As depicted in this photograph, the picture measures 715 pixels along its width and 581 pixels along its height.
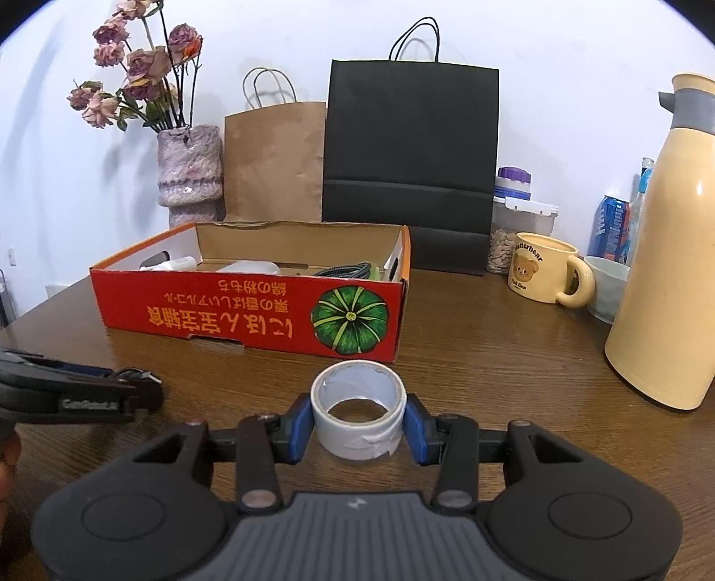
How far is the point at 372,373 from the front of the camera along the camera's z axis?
0.499 ft

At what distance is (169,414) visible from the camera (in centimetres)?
19.9

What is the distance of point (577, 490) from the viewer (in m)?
0.050

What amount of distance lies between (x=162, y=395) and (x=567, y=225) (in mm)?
673

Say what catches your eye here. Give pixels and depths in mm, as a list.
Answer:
- tape roll [358,414]: 207 mm
- red cardboard box [250,313]: 260 mm
- dark wooden table [492,358]: 280 mm

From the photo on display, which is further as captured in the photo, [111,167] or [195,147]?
[111,167]

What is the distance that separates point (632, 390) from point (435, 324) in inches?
8.55

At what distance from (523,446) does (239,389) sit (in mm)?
204

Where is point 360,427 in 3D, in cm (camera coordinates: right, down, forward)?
(0.1, 3.9, 11.9)

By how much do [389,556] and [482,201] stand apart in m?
0.478

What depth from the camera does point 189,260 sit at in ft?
1.383

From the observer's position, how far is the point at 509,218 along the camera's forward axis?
0.446m

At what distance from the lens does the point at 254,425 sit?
9.1 cm

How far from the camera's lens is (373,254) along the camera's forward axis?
17.84 inches

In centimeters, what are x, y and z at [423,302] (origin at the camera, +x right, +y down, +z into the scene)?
(7.6, -2.3, 38.3)

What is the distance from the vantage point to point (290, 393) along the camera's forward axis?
0.230 metres

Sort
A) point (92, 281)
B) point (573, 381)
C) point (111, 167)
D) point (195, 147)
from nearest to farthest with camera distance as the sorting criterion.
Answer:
point (573, 381), point (92, 281), point (195, 147), point (111, 167)

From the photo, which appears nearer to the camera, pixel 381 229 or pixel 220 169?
pixel 381 229
